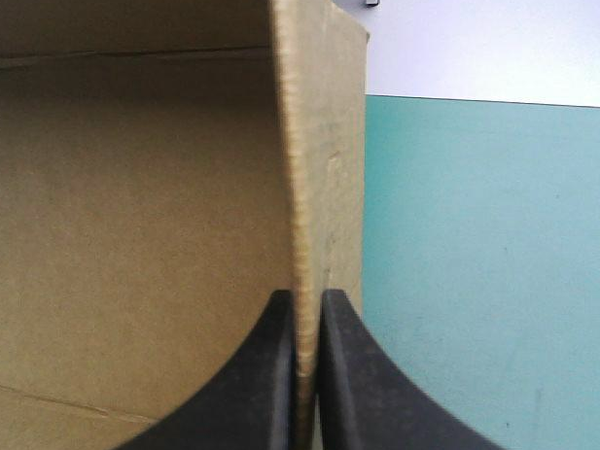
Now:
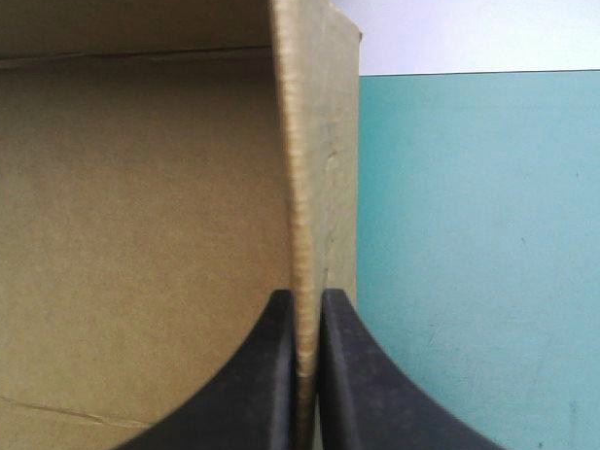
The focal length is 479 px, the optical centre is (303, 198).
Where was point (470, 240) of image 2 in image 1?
[458, 246]
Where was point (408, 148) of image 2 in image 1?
[409, 162]
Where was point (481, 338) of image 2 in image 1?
[462, 331]
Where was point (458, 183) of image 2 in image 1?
[451, 196]
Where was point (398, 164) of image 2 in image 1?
[398, 176]
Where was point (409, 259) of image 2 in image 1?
[403, 260]
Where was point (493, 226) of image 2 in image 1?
[479, 236]
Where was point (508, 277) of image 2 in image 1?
[489, 280]
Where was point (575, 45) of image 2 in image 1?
[562, 83]
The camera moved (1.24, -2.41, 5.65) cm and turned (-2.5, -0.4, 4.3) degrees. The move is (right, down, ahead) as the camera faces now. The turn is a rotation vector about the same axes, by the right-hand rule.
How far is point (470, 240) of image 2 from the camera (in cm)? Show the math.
Match in image 1: (458, 246)
Lens distortion: small
With the camera's turn undone = (458, 246) rotated by (2.5, 0.4, -4.3) degrees = (464, 213)
Parallax in y = 213 - 240 = -27 px
Pixels from centre = 213 - 198 = 15 px
Depth = (focal length × move down - pixels from centre × move ahead) / parallax = (479 × (-2.41) - 15 × 5.65) / (-27) = (-1154.39 - 84.75) / (-27) = -1239.14 / (-27) = 45.9 cm
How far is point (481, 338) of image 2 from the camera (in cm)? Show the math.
Match in image 1: (462, 331)
Lens distortion: small
With the camera's turn undone = (462, 331) rotated by (2.5, 0.4, -4.3) degrees = (473, 297)
Parallax in y = 297 - 338 = -41 px
Pixels from centre = 297 - 198 = 99 px
Depth = (focal length × move down - pixels from centre × move ahead) / parallax = (479 × (-2.41) - 99 × 5.65) / (-41) = (-1154.39 - 559.35) / (-41) = -1713.74 / (-41) = 41.8 cm
